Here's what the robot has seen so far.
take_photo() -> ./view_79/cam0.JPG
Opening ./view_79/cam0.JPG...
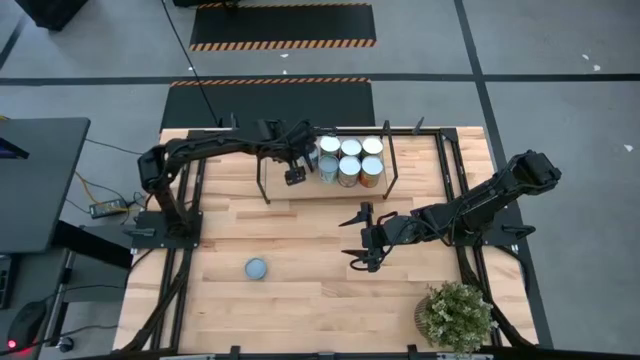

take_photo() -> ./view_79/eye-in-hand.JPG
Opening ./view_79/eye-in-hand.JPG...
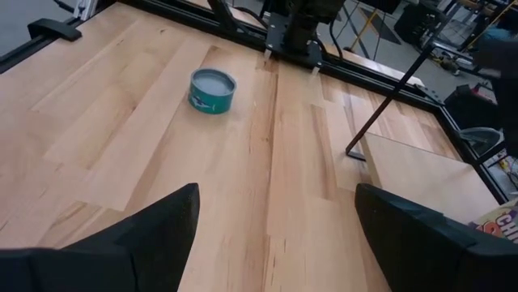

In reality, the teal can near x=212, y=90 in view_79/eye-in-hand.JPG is 5.9 centimetres wide.
